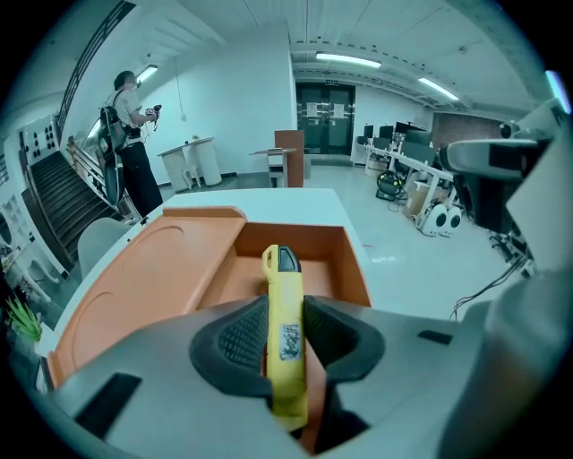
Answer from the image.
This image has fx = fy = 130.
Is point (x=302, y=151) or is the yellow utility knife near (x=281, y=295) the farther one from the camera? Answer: Point (x=302, y=151).
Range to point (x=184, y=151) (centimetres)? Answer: 194.9 centimetres.
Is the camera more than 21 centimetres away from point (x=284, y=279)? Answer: No.
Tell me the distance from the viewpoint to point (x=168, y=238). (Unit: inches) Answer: 4.8 inches.
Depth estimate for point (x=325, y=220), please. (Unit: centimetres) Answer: 26.8 centimetres.
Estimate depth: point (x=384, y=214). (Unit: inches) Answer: 68.2 inches.
